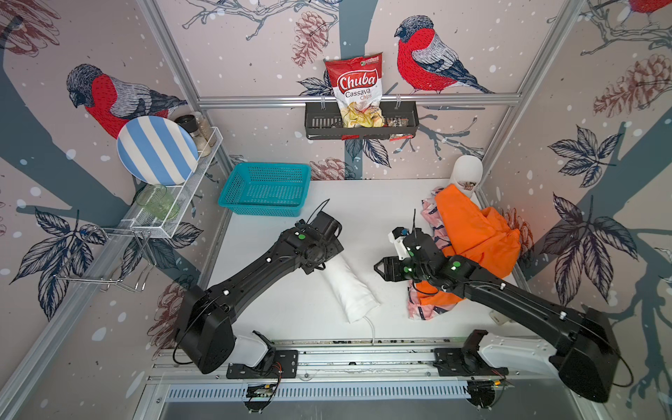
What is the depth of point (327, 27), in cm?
80.4
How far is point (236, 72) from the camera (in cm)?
90.2
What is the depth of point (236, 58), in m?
0.87
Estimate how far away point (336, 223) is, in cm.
66.6
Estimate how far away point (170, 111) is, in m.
0.85
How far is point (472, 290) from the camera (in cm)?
52.3
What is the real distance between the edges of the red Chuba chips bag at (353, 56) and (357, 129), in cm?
22.2
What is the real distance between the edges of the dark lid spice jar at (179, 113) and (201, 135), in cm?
9.4
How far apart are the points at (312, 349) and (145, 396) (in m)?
0.48
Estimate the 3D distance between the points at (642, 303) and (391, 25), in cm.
98.4
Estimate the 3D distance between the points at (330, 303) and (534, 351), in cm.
55.9
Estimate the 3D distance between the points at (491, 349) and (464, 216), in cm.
50.5
